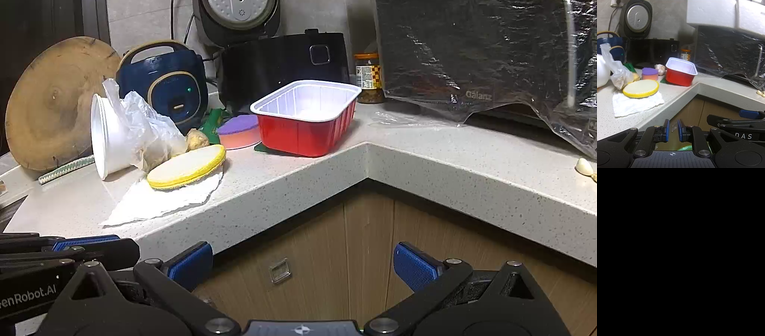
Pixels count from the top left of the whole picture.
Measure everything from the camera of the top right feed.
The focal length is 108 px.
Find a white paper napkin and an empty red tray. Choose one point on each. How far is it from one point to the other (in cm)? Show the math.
White paper napkin: at (637, 103), depth ≈ 27.0 cm
Empty red tray: at (680, 74), depth ≈ 37.6 cm
Gap across the image ≈ 15.3 cm
Depth gap = 37.6 - 27.0 = 10.6 cm
Total distance = √(gap across the image² + depth gap²) = √(15.3² + 10.6²) = 18.6 cm
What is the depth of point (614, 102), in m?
0.27
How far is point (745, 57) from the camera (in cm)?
42.6
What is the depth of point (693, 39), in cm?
72.4
